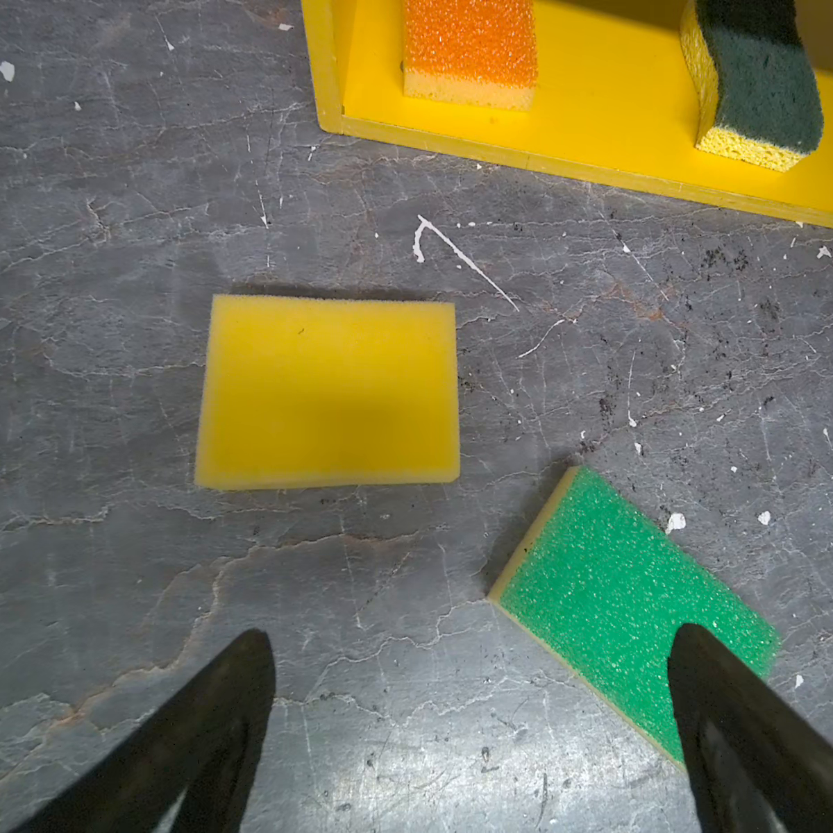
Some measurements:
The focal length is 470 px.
1. If the orange sponge at (472, 62) had to go to where the scourer at (602, 588) is, what would the move be in the camera's left/right, up/down and forward/back directions?
right by 5.6cm, down by 23.5cm, back by 3.8cm
2. Is the yellow sponge at (329, 391) narrower than a width of 5.6cm?
no
3. The orange sponge at (472, 62) is the destination. Which way should the yellow sponge at (329, 391) be pushed: left or right?
right
4. In the image, to move the orange sponge at (472, 62) to the yellow sponge at (329, 391), is the direction down or up?
down
